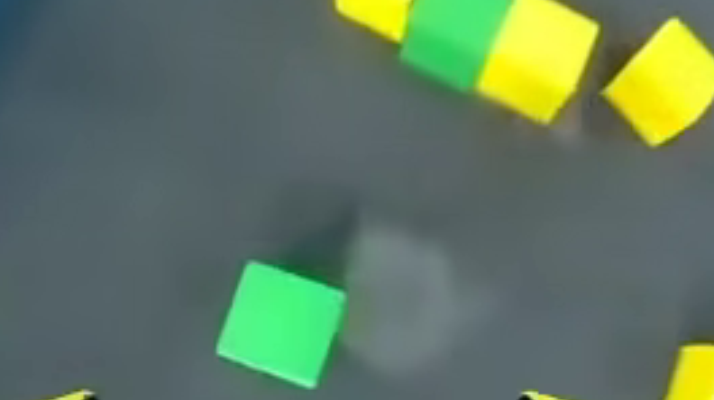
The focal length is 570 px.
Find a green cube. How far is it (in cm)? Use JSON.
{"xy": [285, 317], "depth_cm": 15.8}
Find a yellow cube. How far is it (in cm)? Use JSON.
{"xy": [669, 85], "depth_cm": 16.6}
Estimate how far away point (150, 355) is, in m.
0.188
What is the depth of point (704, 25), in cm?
20.0
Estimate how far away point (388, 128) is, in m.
0.199
